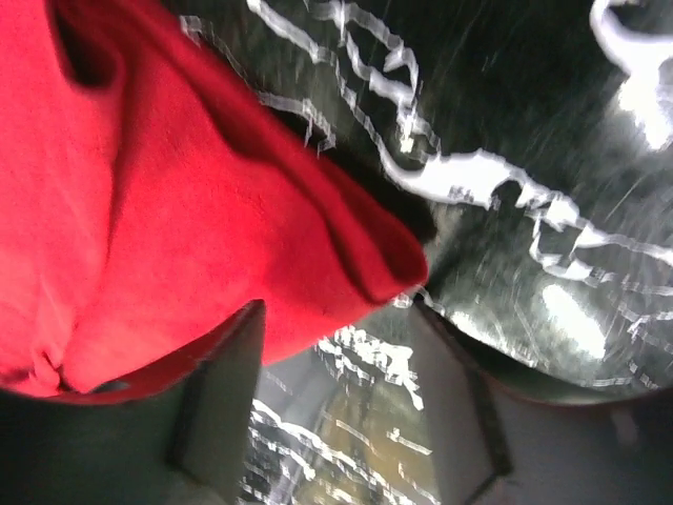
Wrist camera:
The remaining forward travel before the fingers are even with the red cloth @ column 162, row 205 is 3.0 centimeters.
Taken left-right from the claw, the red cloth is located 6.3 centimeters to the left.
